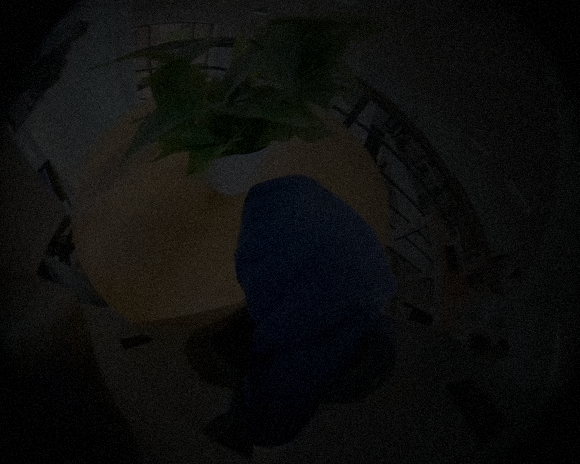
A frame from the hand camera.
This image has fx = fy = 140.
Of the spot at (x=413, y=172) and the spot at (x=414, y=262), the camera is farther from the spot at (x=414, y=262).
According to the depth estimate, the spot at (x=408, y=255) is 1.6 m from the camera.
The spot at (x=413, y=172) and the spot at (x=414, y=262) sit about 1.5 m from each other.
